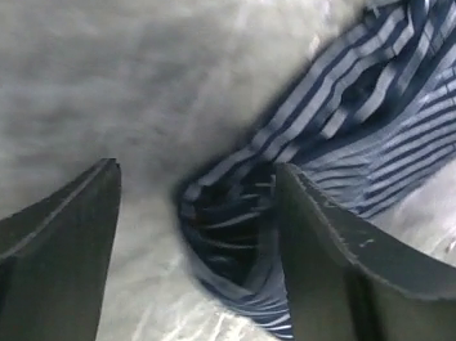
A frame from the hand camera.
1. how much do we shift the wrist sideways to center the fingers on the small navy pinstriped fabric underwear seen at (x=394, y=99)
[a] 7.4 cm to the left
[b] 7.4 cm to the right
b
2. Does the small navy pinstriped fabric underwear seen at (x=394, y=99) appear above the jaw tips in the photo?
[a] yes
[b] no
a
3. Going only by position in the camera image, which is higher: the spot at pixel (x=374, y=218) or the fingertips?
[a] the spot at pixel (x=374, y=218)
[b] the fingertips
b
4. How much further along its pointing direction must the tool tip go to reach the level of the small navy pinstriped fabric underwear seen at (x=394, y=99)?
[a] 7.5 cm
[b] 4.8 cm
b
